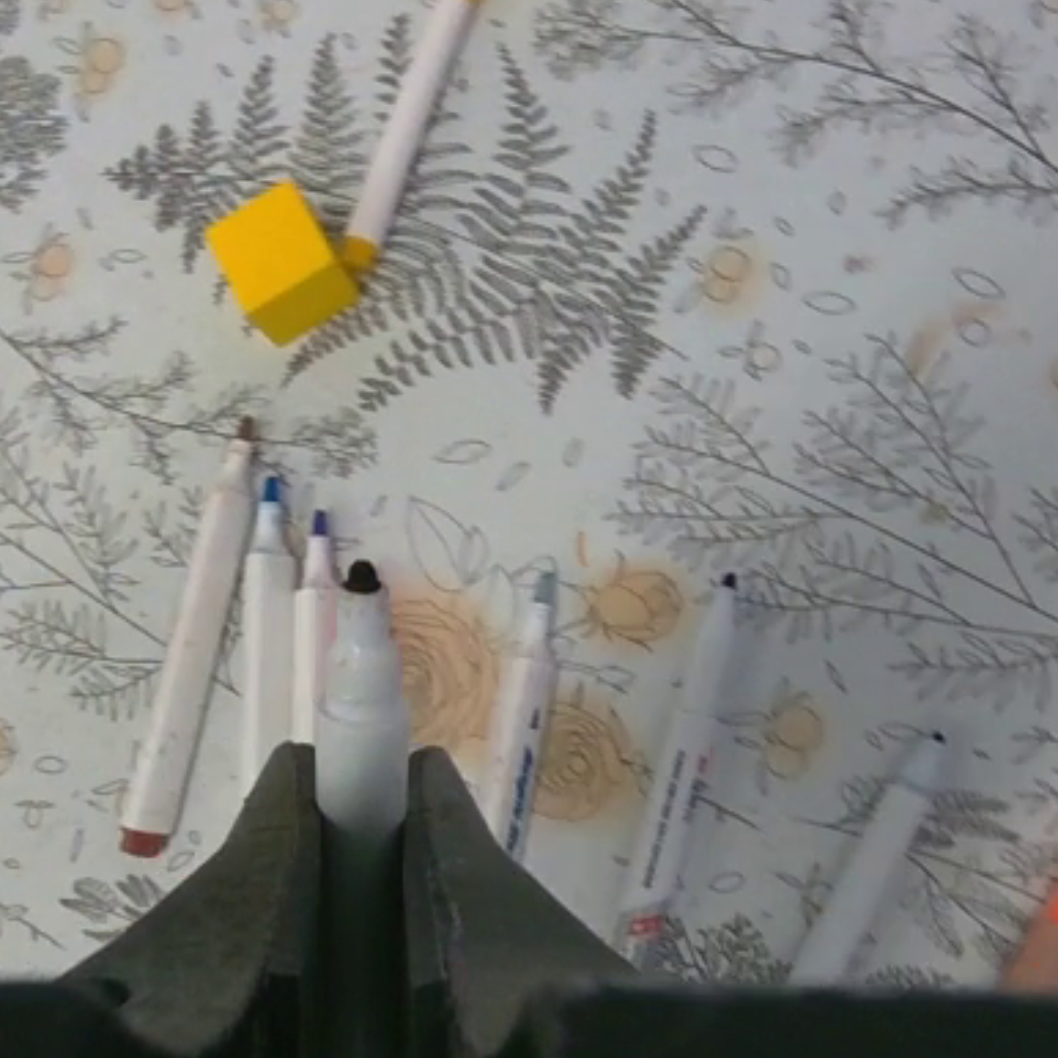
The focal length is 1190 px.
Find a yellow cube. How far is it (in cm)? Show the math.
Location: (289, 280)
Edge pixels: (242, 205), (316, 324)
Apparent size = √((316 - 242)² + (324 - 205)²) = 140 px
True size ≈ 3.3 cm
Distance = focal length × true size / apparent size = 1190 × 3.3 / 140 = 28.1 cm
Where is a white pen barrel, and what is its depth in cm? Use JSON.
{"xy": [450, 15], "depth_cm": 29.9}
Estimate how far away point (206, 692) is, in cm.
29.8
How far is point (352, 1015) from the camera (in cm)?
11.8
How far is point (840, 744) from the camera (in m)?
0.261
